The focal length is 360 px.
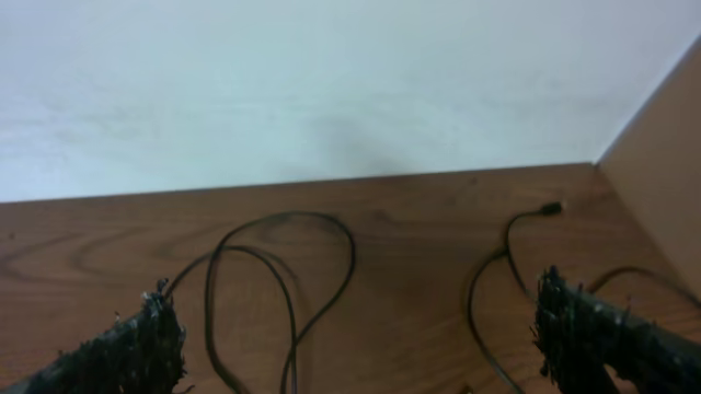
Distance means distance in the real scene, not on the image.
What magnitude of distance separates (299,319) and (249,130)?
0.247 metres

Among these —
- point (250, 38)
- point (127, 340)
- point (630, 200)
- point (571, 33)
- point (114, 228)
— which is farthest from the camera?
point (630, 200)

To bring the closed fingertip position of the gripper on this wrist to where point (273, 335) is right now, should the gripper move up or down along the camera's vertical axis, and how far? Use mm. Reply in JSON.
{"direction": "down", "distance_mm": 127}

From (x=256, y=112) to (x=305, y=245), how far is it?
7.31 inches

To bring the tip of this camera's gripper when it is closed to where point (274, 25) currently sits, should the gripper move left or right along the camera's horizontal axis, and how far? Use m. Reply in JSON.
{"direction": "left", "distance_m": 0.076}

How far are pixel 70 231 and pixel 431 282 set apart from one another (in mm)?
492

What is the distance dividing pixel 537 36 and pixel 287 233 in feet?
1.305

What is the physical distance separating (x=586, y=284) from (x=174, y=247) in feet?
1.794

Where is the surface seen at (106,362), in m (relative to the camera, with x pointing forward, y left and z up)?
(0.069, 0.048, -0.033)

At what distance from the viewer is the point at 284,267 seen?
463 millimetres

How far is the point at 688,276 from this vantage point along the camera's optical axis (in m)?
0.468

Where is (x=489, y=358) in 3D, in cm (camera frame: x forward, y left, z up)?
(40.2, -16.1, -18.6)

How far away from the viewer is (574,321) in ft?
0.248

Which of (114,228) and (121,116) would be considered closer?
(121,116)

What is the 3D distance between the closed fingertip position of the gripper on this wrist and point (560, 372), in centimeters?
5.0

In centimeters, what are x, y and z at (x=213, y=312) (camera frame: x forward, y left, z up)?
(42.2, 16.0, -14.0)

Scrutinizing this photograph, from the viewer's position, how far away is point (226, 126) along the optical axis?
45.5 cm

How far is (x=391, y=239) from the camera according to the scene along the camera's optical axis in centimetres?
49.6

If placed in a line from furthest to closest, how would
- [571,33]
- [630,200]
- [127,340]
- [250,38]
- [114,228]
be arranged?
[630,200], [114,228], [571,33], [250,38], [127,340]

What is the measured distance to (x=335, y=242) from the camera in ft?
1.606

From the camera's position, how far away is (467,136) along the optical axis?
52.9 centimetres

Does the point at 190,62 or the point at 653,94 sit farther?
the point at 653,94

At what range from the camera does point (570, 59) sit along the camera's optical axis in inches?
17.60

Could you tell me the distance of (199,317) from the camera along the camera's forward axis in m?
0.418

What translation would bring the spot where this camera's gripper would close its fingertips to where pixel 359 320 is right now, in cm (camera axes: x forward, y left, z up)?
(32.8, -1.5, -11.4)

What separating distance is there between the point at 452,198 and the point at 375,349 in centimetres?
25.9
